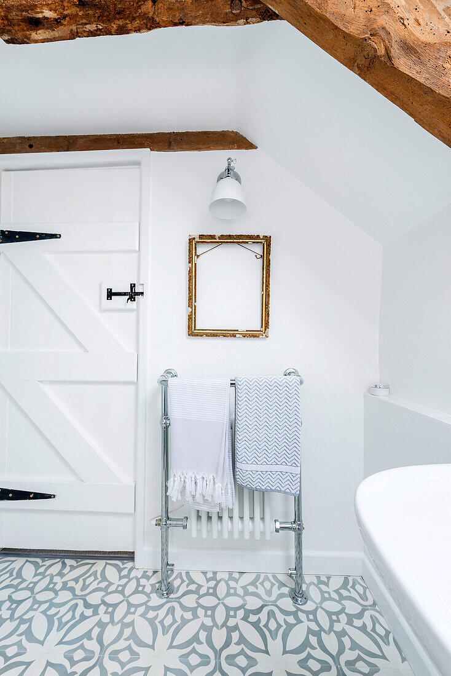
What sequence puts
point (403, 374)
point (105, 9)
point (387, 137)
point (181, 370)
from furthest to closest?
1. point (181, 370)
2. point (403, 374)
3. point (387, 137)
4. point (105, 9)

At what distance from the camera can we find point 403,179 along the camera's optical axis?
45.9 inches

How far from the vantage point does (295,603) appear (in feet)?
4.51

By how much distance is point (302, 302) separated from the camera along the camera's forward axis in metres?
1.61

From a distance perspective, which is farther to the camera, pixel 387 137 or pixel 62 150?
pixel 62 150

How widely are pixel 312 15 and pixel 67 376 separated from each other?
1.62 meters

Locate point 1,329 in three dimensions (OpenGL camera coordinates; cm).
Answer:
(-115, 4, -172)

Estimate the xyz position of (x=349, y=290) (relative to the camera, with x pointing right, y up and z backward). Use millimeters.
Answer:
(585, 225, -1589)

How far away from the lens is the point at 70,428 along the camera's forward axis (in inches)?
65.5

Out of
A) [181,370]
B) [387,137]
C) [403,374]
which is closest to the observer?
[387,137]

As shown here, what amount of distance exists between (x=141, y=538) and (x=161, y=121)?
1967 millimetres

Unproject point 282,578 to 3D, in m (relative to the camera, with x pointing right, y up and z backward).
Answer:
(0.26, -1.09, -1.53)

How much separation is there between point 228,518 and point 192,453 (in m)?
0.35

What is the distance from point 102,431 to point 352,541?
51.4 inches

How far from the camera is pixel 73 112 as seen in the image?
1.52 meters

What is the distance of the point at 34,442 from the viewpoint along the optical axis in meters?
1.70

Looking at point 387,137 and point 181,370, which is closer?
point 387,137

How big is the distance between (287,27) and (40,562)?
239cm

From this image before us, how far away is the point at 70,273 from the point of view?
5.54 feet

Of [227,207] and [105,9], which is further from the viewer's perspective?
[227,207]

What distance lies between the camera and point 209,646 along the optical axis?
1191 millimetres

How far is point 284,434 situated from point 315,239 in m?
0.91

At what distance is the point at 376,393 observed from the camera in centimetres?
147
